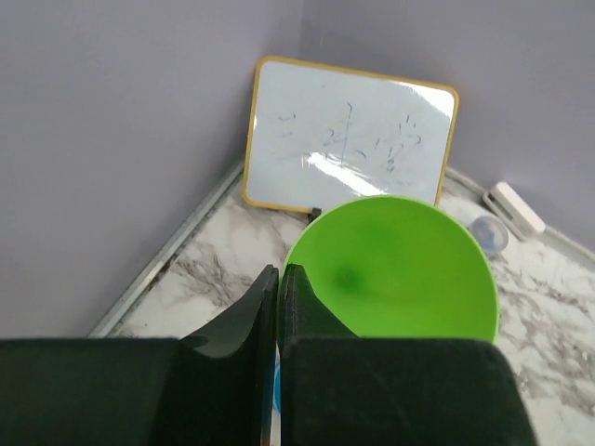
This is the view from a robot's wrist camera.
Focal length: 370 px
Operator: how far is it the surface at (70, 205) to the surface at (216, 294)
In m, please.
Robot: 0.230
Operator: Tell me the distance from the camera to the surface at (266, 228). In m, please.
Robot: 0.558
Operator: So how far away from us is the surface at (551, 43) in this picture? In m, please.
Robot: 0.417
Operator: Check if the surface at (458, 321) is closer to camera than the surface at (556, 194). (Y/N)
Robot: Y
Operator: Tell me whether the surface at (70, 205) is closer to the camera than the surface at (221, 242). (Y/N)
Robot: Y
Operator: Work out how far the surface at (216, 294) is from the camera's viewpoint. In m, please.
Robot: 0.510
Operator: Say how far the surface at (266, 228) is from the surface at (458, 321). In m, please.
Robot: 0.428
